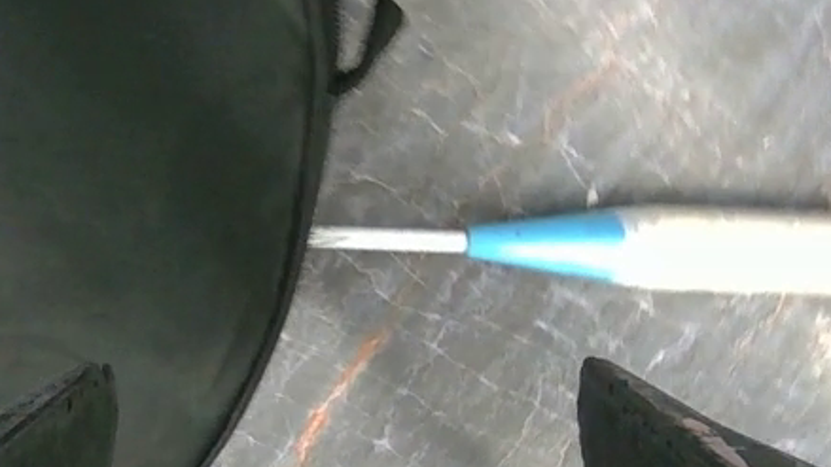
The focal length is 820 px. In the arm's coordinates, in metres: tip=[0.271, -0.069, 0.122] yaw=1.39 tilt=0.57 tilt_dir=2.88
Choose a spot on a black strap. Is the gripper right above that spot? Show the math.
Black strap: pixel (385, 12)
Where the gripper would land: (329, 235)
Error right in the picture ≈ 0.017 m
Error up in the picture ≈ 0.063 m
Picture right, in the arm's axes = (cos(yaw), sin(yaw)) = (cos(1.39), sin(1.39)) = (0.180, 0.984)
Picture up, in the arm's axes = (-sin(yaw), cos(yaw)) = (-0.984, 0.180)
Move = error right · picture right + error up · picture up = 0.017 · (0.180, 0.984) + 0.063 · (-0.984, 0.180) = (-0.059, 0.028) m
Target = tip + move = (0.271, -0.069) + (-0.059, 0.028) = (0.212, -0.041) m
Length of the move = √((-0.059)² + 0.028²) = 0.065 m
Lined up (within 0.02 m)? 0.065 ≥ 0.02, so no
